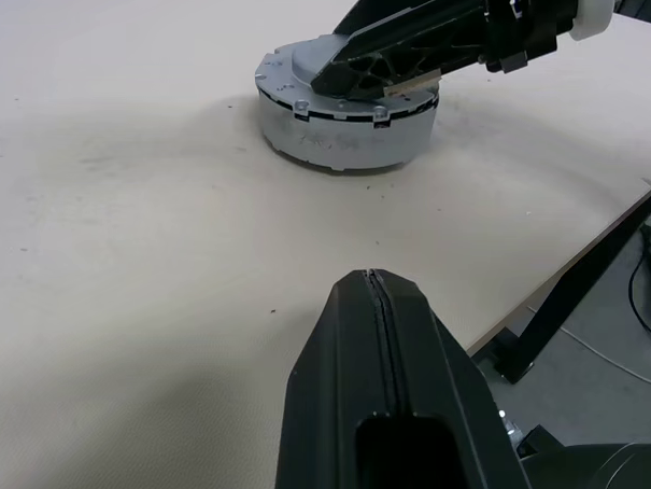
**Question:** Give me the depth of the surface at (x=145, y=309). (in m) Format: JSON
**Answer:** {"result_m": 0.130}

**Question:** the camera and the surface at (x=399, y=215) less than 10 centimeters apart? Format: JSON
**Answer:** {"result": false}

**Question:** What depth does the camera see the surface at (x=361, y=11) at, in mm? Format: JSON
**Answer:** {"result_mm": 212}

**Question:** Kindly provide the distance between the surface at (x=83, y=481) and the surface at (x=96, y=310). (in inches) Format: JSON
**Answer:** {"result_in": 1.9}

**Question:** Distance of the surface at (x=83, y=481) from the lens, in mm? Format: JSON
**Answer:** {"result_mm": 94}

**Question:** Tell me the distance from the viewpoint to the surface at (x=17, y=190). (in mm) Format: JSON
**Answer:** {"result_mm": 165}

